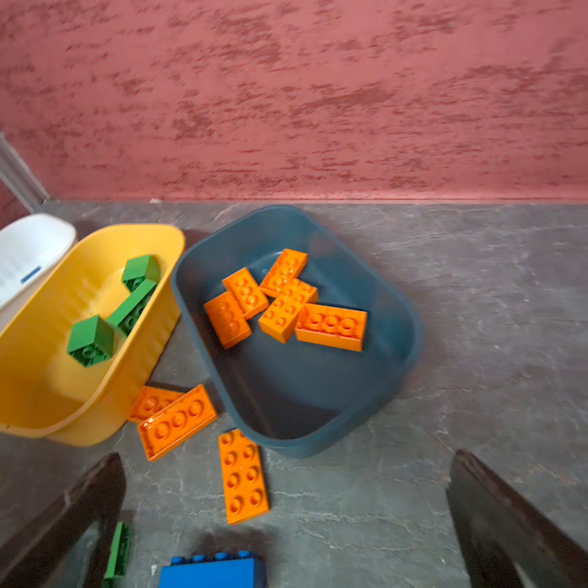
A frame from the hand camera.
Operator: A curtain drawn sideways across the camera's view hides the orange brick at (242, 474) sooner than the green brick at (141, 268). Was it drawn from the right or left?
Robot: right
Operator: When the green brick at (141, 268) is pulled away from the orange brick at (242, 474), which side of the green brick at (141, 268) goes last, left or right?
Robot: right
